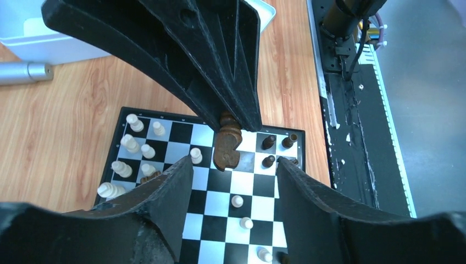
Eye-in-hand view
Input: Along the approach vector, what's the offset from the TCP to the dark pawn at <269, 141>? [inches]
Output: 5.0 in
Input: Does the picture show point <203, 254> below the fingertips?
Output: yes
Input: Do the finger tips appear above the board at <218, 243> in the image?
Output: yes
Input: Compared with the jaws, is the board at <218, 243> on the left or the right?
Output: left
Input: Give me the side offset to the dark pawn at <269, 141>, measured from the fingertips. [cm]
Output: right by 4.7 cm
